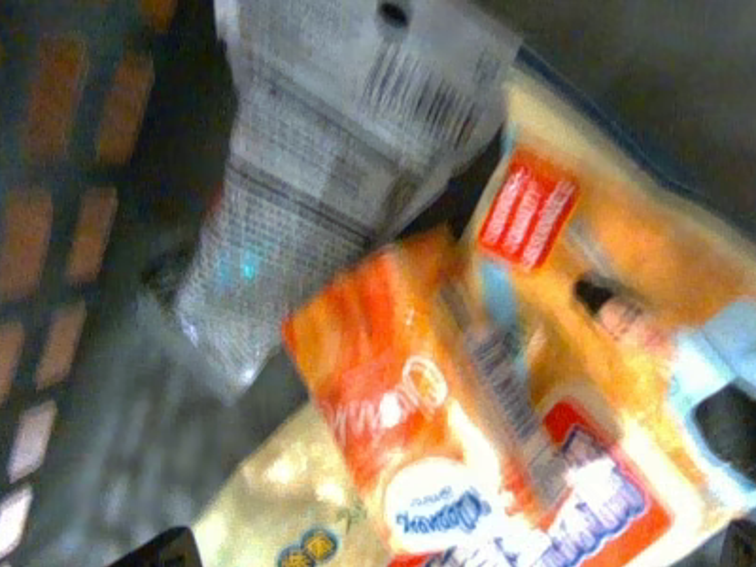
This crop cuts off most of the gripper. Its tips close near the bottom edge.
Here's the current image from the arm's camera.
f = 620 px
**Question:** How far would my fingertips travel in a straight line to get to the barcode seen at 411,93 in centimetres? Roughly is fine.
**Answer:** Approx. 12cm.

